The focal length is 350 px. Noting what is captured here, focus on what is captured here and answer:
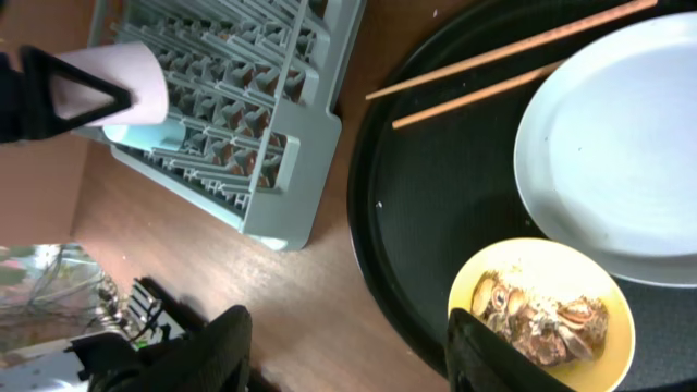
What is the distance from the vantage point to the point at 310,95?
372mm

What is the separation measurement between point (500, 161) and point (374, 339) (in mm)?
223

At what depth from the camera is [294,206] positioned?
0.40 metres

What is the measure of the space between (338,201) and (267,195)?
0.292ft

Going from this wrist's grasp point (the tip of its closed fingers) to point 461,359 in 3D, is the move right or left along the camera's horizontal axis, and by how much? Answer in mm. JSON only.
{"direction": "right", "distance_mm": 27}

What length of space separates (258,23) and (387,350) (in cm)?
44.3

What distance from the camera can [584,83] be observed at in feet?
0.92

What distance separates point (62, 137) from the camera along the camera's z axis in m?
0.77

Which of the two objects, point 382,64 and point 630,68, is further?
point 382,64

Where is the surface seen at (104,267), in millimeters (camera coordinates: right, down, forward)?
(-504, 151, 731)

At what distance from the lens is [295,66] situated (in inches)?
13.93

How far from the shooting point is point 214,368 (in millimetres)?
72

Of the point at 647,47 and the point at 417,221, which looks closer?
the point at 647,47

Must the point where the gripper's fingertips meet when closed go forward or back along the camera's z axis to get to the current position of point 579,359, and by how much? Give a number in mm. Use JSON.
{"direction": "forward", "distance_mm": 162}

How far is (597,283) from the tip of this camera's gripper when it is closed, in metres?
0.23

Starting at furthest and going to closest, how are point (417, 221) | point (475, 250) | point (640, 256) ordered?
point (417, 221) → point (475, 250) → point (640, 256)

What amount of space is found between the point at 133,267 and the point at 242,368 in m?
0.69

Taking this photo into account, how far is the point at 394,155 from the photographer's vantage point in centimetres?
37.7

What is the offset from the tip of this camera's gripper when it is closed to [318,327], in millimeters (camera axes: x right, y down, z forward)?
(-32, 122, 325)

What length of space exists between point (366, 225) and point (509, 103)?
0.18 metres

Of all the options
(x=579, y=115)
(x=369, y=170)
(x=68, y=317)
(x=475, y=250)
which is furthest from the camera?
(x=68, y=317)

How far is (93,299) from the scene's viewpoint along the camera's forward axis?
84.20 inches

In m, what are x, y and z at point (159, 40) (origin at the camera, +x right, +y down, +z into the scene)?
(-0.316, -0.262, 0.596)

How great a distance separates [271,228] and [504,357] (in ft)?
1.10

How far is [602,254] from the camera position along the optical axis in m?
0.27

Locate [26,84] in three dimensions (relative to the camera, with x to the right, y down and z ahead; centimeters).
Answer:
(-22.5, -7.8, 24.8)

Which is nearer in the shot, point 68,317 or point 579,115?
point 579,115
